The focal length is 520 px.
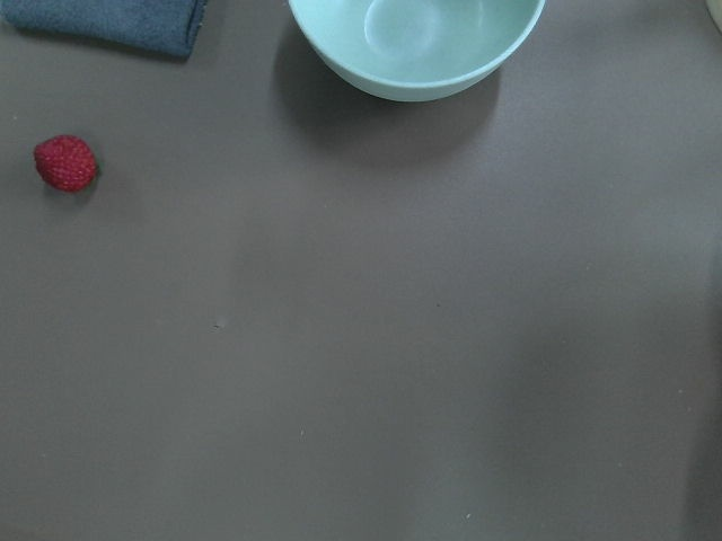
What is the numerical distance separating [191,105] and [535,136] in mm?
207

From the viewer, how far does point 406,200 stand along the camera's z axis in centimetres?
30.5

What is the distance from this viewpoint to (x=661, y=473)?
0.925 feet

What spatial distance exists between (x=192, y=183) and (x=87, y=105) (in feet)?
0.274

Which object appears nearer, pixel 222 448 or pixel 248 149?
pixel 222 448

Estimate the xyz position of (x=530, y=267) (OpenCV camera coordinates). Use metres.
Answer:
(0.096, -0.001, 0.298)

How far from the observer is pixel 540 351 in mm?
292

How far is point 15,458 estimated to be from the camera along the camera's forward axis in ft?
0.956

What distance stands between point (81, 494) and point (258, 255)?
0.539 feet

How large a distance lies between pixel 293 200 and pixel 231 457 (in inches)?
5.88

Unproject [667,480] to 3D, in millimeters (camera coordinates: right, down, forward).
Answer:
(165, 115, 281)

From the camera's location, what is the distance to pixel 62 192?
1.021 ft

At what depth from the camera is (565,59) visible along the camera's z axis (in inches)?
12.39

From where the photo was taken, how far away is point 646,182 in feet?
0.995

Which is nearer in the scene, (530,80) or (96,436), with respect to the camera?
(96,436)

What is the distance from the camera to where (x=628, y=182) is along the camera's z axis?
0.304 metres

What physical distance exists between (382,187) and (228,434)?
16.6 cm

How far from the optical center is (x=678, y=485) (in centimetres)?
28.1

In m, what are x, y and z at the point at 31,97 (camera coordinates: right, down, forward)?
(-0.204, -0.106, 0.320)

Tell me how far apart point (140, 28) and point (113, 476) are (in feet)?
0.852
